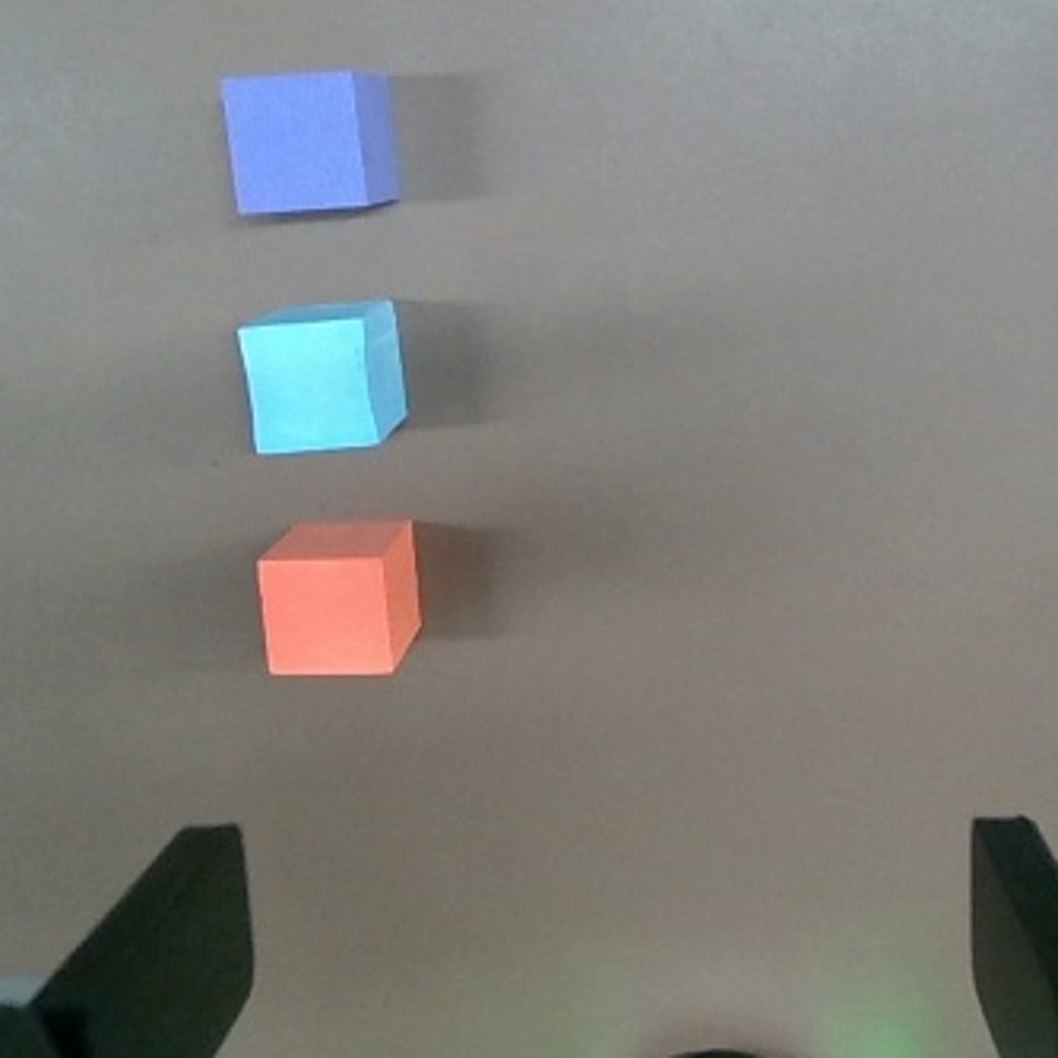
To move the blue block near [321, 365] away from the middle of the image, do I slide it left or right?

Left

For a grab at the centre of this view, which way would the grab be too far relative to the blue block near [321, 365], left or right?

Right

